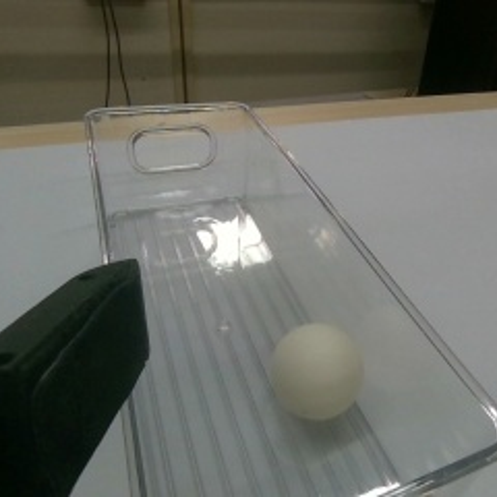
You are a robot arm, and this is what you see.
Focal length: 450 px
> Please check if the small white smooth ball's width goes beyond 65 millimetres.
no
